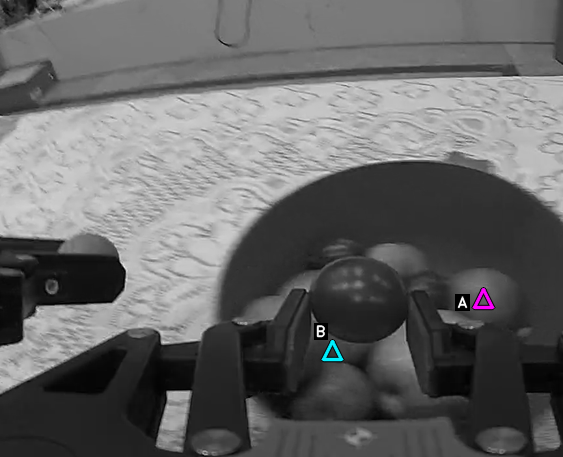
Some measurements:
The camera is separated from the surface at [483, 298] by 0.264 m.
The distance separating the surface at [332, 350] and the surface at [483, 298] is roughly 0.092 m.
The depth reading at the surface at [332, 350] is 0.256 m.
